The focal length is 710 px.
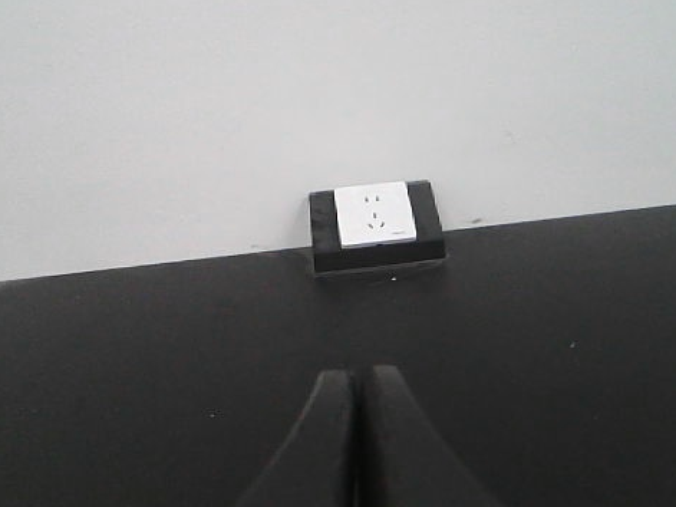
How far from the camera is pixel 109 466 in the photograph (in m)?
0.495

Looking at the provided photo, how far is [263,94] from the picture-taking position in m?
0.787

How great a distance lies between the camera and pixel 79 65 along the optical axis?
2.515 feet

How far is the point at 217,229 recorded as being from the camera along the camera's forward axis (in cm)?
84.0

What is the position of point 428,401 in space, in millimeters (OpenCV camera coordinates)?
(67, 109, 524)

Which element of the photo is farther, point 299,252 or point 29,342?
point 299,252

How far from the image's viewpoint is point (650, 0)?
767 mm

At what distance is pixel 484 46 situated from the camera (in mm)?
778

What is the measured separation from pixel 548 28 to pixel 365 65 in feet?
0.674

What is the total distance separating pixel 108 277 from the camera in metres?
0.821

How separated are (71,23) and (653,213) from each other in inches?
26.95

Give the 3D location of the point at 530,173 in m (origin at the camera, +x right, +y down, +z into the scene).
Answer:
(0.228, -0.095, 0.835)

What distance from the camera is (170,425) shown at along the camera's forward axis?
0.532m

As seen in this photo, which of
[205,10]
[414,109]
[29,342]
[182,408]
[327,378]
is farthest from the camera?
[414,109]

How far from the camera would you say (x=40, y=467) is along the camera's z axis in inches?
19.72

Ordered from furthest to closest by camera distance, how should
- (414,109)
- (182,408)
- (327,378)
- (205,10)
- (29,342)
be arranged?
(414,109) → (205,10) → (29,342) → (182,408) → (327,378)

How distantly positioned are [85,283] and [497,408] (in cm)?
50.4

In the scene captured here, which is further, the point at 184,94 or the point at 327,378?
the point at 184,94

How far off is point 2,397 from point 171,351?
13.8 cm

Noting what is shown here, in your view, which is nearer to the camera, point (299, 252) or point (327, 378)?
point (327, 378)

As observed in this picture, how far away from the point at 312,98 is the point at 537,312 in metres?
0.344

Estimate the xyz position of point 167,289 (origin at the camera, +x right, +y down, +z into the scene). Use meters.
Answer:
(-0.183, 0.038, 0.772)

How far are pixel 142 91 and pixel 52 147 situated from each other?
12.0cm
